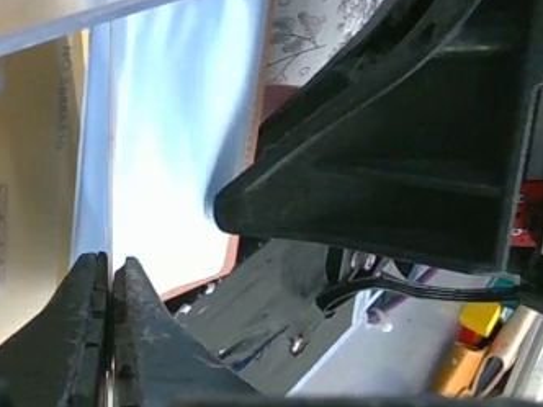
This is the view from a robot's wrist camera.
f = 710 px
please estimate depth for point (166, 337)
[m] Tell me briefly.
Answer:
The distance between the lens and point (166, 337) is 0.097 m.
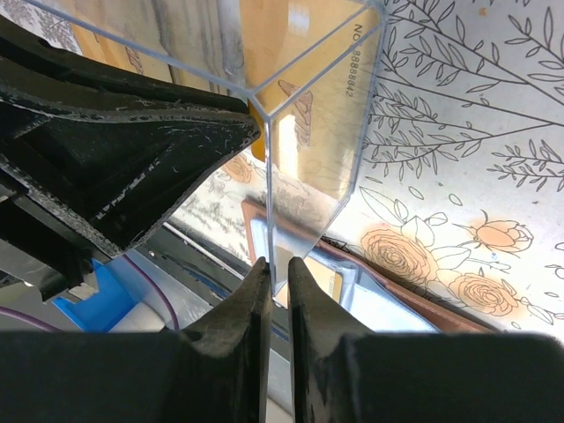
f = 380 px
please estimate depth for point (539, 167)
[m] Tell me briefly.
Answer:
The distance between the lens and point (539, 167) is 0.117 m.
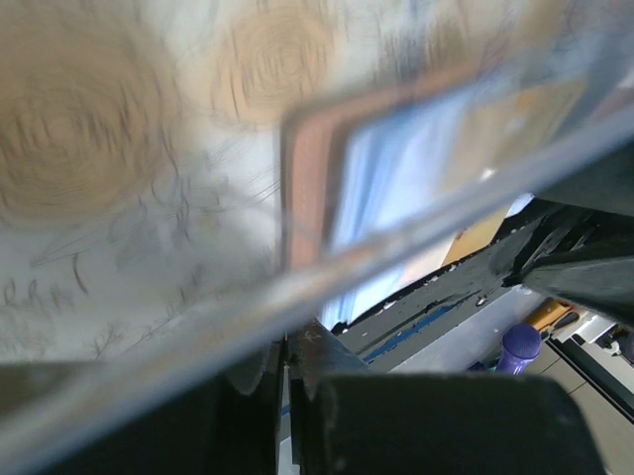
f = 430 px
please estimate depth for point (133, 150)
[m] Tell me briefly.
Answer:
The distance between the lens and point (133, 150) is 0.079 m.
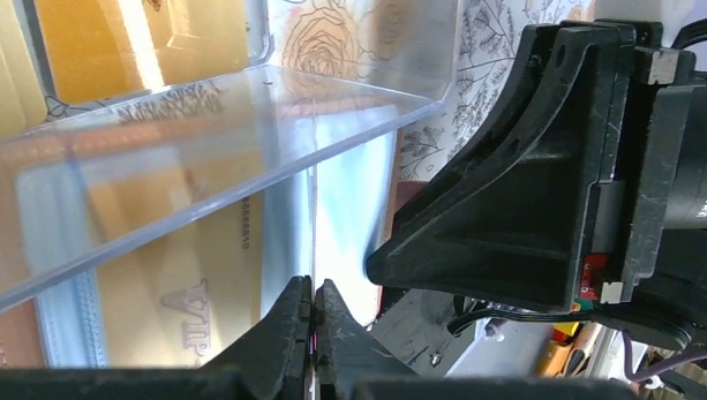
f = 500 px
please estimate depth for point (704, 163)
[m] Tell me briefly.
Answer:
The distance between the lens and point (704, 163) is 0.174 m.
